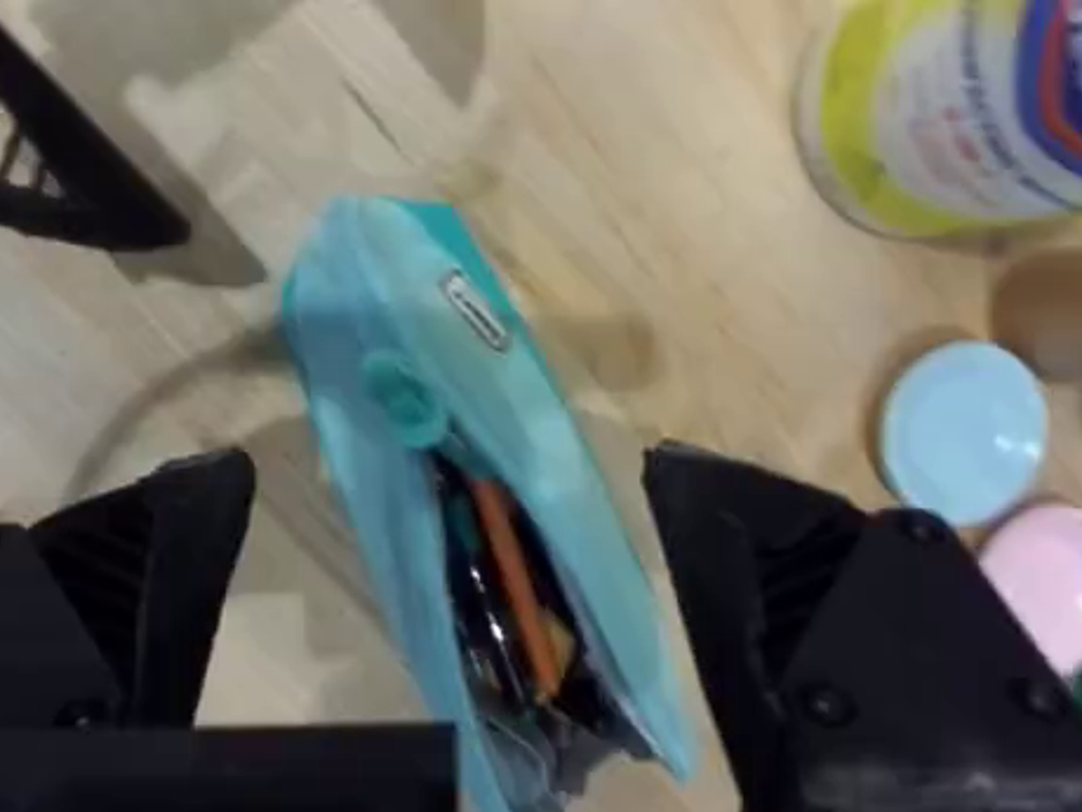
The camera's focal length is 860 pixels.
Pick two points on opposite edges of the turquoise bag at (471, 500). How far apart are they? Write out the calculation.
Actual size ≈ 22.9 cm
Edges: (338, 200), (590, 768)
Size in the image = √((590 - 338)² + (768 - 200)²) = 621 px
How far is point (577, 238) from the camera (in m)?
0.353
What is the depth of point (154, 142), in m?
0.322
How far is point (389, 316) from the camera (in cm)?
25.6
